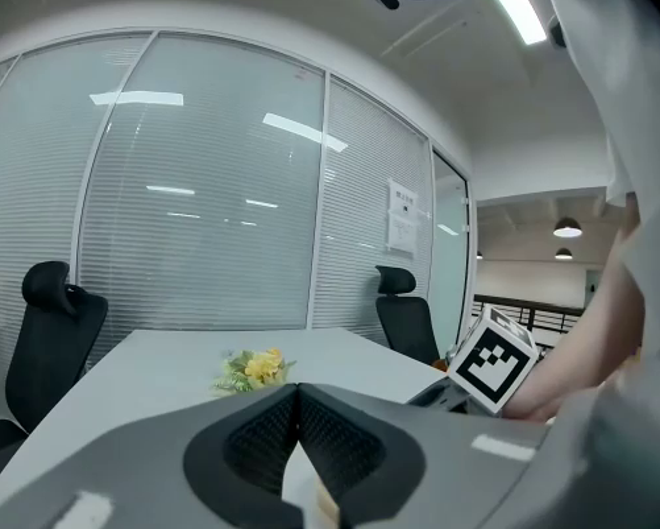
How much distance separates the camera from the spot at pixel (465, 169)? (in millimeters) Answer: 2170
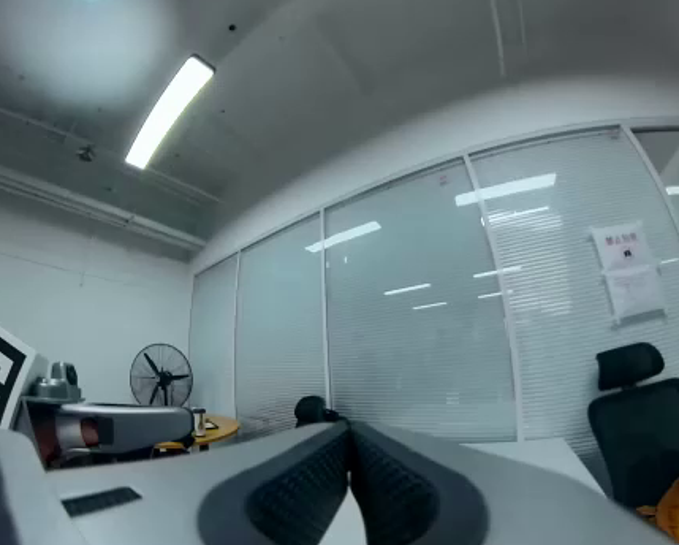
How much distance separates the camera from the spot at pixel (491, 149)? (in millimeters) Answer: 1271
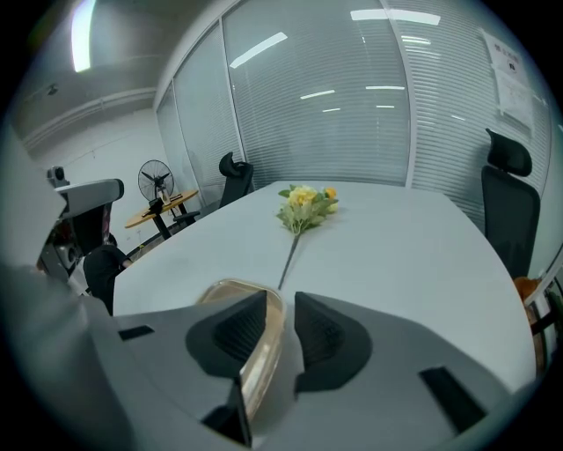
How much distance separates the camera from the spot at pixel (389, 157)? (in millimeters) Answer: 506
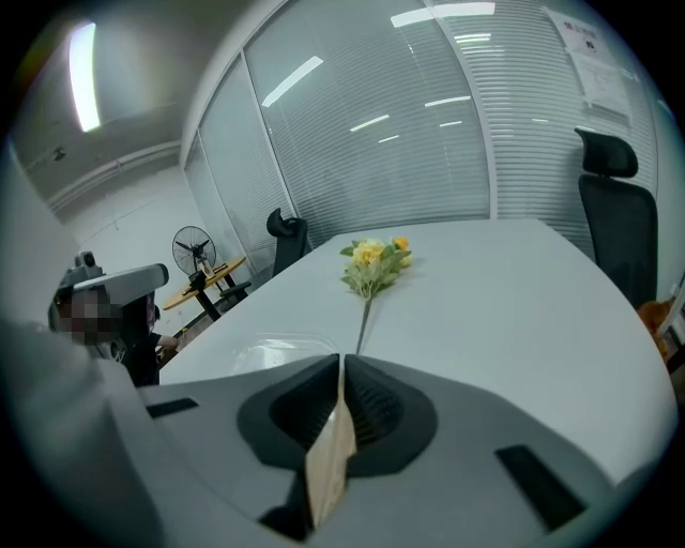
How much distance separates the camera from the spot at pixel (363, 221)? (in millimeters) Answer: 843
